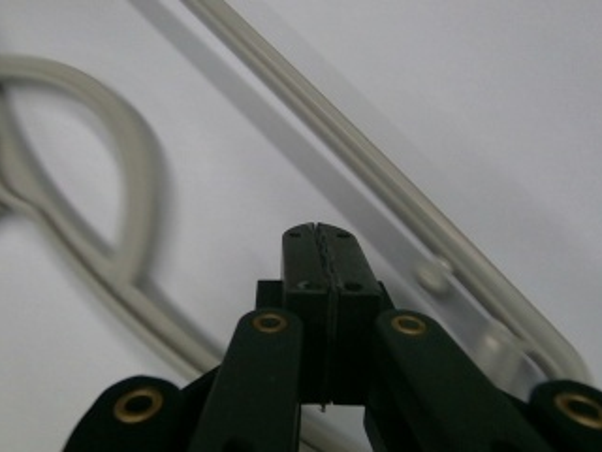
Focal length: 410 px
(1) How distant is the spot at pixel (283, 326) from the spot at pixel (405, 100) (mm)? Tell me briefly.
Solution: Roughly 126mm.
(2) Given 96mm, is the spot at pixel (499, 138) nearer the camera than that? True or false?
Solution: false
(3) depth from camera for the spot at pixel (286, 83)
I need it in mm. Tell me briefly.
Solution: Depth: 168mm.
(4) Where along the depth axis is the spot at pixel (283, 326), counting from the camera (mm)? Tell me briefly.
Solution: Maybe 69mm.
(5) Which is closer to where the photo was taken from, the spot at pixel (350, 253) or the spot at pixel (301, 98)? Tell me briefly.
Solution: Pretty sure it's the spot at pixel (350, 253).
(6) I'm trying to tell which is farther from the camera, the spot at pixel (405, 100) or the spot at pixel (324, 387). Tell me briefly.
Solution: The spot at pixel (405, 100) is more distant.
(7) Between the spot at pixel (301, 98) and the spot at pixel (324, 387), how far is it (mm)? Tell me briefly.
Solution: roughly 120mm
